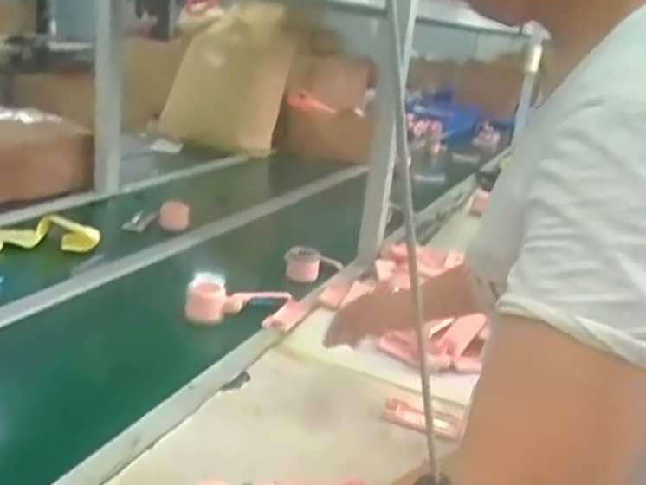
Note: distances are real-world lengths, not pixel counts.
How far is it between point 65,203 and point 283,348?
93.8cm

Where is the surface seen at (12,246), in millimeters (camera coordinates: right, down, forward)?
(-573, 7, 1267)

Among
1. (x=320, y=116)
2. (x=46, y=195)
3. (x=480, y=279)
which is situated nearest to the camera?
(x=480, y=279)

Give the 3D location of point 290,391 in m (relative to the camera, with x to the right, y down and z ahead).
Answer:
(-0.042, 0.194, 0.897)

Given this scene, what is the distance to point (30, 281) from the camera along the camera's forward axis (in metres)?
1.225

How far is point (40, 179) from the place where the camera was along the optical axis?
166.0cm

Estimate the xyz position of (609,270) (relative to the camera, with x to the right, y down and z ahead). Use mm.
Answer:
(157, 15, 376)

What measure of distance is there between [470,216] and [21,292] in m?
1.266

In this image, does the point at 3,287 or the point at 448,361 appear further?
the point at 3,287

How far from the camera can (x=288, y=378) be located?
0.931 meters

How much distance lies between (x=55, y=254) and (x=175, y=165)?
1165 mm

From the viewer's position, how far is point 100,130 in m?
1.627

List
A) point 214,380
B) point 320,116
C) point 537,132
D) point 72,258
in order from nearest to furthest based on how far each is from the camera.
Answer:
point 537,132, point 214,380, point 72,258, point 320,116

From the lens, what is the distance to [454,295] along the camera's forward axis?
0.834m

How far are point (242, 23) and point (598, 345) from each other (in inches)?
73.15

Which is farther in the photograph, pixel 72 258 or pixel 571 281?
pixel 72 258

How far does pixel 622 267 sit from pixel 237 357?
0.655 metres

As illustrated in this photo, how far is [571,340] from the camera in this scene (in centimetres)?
38.0

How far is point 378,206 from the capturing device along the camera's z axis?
1.388 metres

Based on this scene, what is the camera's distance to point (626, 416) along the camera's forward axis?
0.383 meters

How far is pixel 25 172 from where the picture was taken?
1.623 m

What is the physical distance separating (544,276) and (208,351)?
2.670ft

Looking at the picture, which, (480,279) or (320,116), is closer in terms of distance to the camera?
(480,279)
